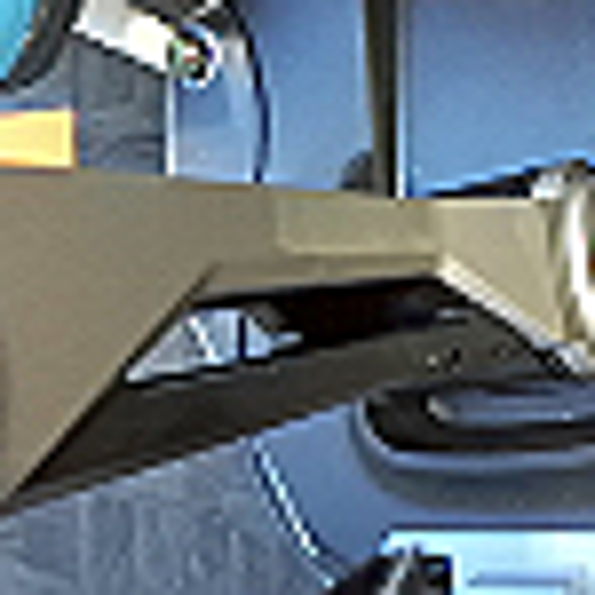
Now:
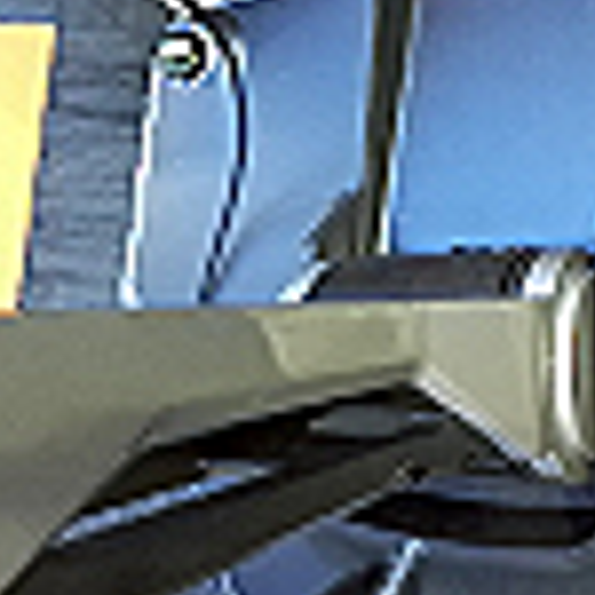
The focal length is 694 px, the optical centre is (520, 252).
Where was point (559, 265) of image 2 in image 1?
[560, 177]
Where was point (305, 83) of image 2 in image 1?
[306, 61]
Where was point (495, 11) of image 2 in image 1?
out of view
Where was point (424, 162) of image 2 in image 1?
[430, 116]
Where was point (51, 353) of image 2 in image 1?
[116, 212]
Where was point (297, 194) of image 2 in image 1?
[314, 165]
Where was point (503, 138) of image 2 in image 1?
[499, 80]
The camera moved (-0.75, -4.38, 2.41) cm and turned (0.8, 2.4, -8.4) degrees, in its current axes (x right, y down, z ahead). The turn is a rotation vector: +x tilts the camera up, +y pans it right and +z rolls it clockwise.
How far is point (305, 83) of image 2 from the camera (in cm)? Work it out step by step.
In image 1: (306, 61)
Lens distortion: small
With the camera's turn undone = (306, 61) rotated by (-0.8, -2.4, 8.4) degrees = (305, 37)
Disparity in y = 37 - 83 = -46 px
Pixels from centre = 37 - 252 = -215 px
Depth = (focal length * move down - pixels from centre * move ahead) / disparity = (694 * (-4.38) - (-215) * 2.41) / (-46) = (-3039.72 - (-518.15)) / (-46) = -2521.57 / (-46) = 54.8 cm
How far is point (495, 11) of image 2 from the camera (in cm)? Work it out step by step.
In image 1: out of view, so can't triangulate
Depth by eye ≈ 54.5 cm
